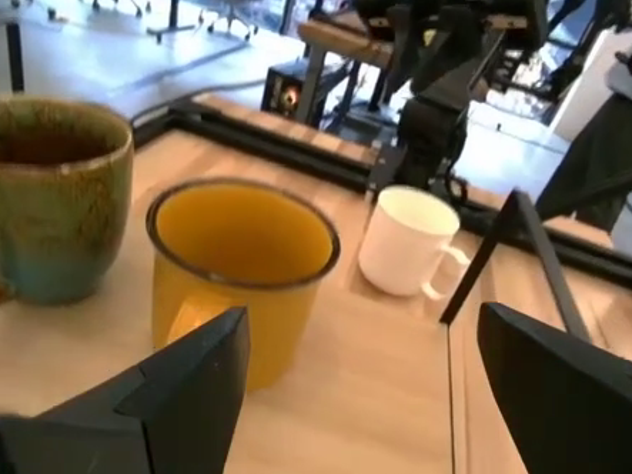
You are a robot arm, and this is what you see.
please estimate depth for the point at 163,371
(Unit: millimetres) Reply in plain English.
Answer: Judging by eye, the point at 163,371 is 72 mm from the camera.
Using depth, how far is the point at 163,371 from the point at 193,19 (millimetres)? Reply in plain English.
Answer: The Euclidean distance from the point at 163,371 to the point at 193,19 measures 5171 mm.
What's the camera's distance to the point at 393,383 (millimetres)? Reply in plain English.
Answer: The photo places the point at 393,383 at a depth of 329 mm.
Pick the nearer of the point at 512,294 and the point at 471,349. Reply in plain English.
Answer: Between the point at 471,349 and the point at 512,294, the nearer to the camera turns out to be the point at 471,349.
